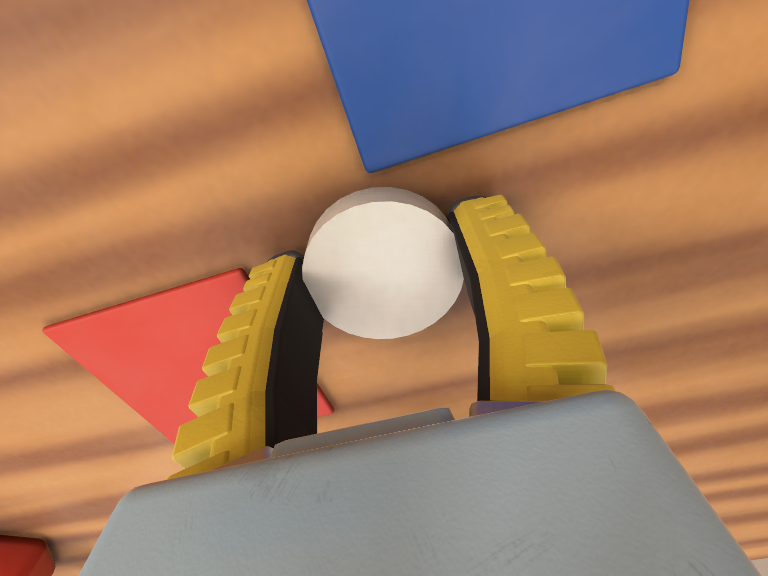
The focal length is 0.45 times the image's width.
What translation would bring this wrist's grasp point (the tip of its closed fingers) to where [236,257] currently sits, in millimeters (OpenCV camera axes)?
(-59, -3, 5)

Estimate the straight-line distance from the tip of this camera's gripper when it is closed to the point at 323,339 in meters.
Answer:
0.05

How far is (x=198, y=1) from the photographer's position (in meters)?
0.10

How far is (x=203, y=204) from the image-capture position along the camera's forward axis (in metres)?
0.13

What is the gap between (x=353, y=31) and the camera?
10.0 centimetres

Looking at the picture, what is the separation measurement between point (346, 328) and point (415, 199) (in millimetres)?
58

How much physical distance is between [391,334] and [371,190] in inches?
2.31

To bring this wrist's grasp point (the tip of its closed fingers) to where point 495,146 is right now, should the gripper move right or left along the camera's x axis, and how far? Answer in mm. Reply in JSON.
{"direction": "right", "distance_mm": 39}

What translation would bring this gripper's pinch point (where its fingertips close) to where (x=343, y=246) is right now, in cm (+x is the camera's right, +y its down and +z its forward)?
(-1.3, -0.5, -1.5)

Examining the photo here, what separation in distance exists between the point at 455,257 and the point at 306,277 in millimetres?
55

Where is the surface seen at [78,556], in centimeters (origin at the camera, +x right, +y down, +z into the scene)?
(-26.3, 23.2, 31.1)

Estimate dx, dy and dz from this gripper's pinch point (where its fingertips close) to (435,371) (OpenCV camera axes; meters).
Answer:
(0.027, 0.053, 0.047)

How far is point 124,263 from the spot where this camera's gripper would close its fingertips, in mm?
104

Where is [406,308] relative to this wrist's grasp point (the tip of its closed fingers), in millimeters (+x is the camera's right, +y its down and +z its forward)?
(10, 17, 2)

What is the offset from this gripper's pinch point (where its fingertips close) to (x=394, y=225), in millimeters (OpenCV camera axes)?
(4, -12, -18)

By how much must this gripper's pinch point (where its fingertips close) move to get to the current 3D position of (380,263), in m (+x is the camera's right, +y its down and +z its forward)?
(-0.001, 0.001, -0.010)

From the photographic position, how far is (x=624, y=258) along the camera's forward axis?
150mm

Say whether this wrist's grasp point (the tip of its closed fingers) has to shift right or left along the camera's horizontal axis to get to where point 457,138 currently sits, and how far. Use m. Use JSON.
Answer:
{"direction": "right", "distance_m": 0.024}

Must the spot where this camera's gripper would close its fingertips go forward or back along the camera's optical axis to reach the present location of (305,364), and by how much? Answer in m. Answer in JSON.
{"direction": "back", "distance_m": 0.027}

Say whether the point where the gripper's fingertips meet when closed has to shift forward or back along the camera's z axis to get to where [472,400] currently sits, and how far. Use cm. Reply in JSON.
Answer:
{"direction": "forward", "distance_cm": 6.2}
